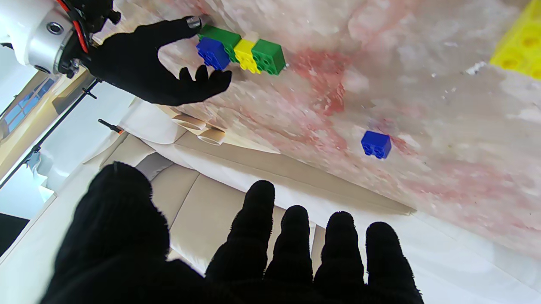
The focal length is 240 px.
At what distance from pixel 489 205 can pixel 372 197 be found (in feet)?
0.688

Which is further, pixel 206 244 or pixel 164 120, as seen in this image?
pixel 164 120

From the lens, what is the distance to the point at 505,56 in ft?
0.439

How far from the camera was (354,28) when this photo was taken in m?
0.196

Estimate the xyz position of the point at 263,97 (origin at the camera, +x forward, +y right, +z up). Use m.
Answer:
(0.396, -0.011, 0.091)

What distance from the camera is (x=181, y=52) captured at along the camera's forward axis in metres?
0.419

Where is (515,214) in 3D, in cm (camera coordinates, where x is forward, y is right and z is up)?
(28.6, 31.2, -8.0)

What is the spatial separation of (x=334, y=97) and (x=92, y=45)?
0.293 meters

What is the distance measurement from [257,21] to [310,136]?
224 millimetres

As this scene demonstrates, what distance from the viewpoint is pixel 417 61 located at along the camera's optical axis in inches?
7.39

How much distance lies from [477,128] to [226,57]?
28.8 cm

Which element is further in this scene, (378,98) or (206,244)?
(206,244)

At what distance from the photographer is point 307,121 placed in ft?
1.258

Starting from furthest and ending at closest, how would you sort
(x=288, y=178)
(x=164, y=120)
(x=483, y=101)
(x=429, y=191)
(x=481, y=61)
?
(x=164, y=120) → (x=288, y=178) → (x=429, y=191) → (x=483, y=101) → (x=481, y=61)

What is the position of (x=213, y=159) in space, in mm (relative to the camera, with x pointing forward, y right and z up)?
(731, -175, -22)

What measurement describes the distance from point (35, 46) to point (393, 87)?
36.3 centimetres

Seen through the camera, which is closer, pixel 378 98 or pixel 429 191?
pixel 378 98

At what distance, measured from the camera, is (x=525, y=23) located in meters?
0.121

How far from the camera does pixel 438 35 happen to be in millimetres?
163

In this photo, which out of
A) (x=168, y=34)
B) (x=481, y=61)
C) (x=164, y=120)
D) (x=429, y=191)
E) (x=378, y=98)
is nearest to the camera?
(x=481, y=61)

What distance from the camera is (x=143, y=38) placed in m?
0.272

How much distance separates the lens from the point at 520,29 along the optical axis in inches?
4.87

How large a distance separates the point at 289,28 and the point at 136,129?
0.910 metres
